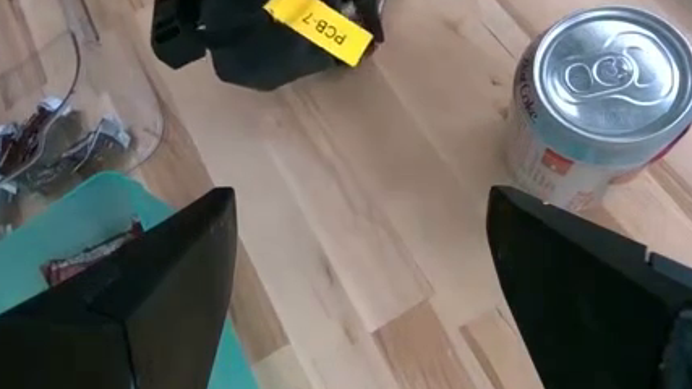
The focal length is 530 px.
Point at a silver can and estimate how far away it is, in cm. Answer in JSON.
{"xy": [602, 102], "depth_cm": 18.7}
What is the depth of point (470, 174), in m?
0.312
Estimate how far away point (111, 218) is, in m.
0.352
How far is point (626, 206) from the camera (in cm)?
28.4
